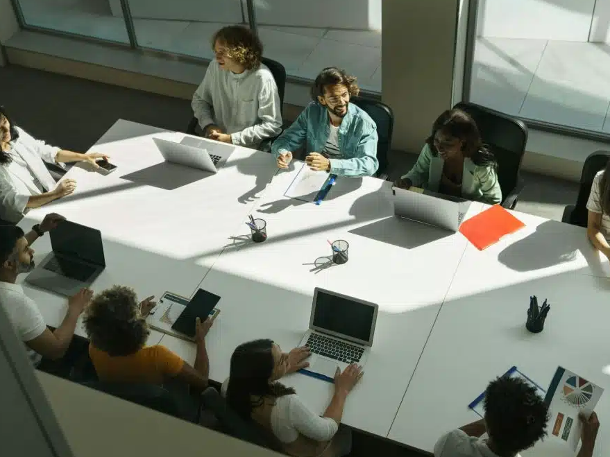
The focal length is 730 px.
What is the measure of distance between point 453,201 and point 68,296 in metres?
1.87

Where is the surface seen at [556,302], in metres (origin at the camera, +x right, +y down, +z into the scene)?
(1.09, 0.32, 3.17)

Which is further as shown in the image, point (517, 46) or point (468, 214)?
point (517, 46)

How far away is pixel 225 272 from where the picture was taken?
11.4 ft

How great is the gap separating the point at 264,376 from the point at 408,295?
0.88 meters

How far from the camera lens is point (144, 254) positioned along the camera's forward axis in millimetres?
3570

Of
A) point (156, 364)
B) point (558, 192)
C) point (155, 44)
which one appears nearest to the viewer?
point (156, 364)

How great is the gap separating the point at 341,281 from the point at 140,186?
130cm

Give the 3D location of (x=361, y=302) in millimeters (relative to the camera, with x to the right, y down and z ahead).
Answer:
(234, 305, 3004)

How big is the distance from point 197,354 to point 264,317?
338mm

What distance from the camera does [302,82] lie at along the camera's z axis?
576cm

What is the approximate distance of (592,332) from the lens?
3.04 metres

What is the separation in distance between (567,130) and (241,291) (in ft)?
9.43

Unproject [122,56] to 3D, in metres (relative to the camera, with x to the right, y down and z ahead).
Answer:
(-1.55, -1.47, 6.25)

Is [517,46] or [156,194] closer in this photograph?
[156,194]

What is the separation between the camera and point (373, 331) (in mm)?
3035

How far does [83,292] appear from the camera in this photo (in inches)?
133

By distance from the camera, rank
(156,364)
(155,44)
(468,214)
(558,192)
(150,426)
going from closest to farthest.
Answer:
(150,426) < (156,364) < (468,214) < (558,192) < (155,44)

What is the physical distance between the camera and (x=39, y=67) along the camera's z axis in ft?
21.5

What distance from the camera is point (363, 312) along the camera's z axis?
119 inches

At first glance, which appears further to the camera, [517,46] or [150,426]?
[517,46]

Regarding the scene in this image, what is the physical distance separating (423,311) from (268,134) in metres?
1.70

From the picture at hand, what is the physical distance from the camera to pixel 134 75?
20.2 feet
